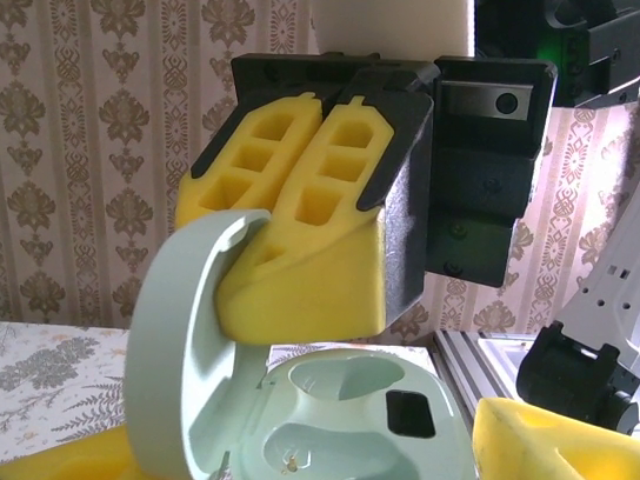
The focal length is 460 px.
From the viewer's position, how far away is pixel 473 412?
1.699 ft

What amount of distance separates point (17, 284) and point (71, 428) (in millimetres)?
355

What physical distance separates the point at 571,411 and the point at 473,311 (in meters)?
0.360

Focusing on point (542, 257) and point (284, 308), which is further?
point (542, 257)

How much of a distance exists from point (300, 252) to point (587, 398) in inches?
13.83

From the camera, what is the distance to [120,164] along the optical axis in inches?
25.83

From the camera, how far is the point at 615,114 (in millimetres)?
626

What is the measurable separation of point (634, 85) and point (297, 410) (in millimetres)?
268

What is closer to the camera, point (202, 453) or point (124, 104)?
point (202, 453)

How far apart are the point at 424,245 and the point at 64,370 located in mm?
567

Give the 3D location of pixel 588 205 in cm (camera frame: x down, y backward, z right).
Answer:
(-5.1, -66.0, 39.6)

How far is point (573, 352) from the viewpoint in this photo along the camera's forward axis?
369 mm

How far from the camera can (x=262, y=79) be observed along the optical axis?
14.9 cm

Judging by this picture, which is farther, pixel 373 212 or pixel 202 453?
pixel 373 212

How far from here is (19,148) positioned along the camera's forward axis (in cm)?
65.4

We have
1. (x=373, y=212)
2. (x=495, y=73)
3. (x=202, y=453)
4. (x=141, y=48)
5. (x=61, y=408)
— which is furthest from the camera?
(x=141, y=48)

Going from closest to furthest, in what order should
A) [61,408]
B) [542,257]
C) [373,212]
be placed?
[373,212] < [61,408] < [542,257]

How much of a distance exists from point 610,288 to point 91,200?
0.653m

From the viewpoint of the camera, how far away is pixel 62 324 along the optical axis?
72.7cm

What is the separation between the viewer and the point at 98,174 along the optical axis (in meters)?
0.661

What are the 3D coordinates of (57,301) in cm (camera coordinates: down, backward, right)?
(9.6, -71.5, -40.8)

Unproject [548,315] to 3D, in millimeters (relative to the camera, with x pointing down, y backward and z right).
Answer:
(120, -708, 363)

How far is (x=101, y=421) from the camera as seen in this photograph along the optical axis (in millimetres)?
469
